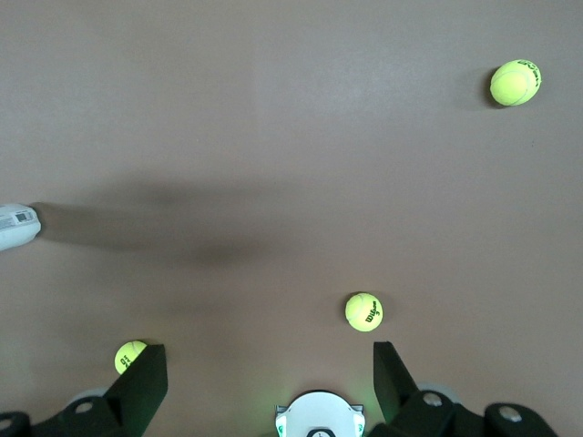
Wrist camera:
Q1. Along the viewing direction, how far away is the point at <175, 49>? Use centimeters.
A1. 57.8

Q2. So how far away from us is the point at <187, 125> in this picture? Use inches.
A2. 24.0

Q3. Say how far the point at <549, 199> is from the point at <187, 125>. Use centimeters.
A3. 65.6

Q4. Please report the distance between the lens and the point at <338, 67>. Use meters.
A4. 0.579

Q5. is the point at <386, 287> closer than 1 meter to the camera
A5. yes

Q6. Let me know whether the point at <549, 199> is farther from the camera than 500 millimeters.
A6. yes

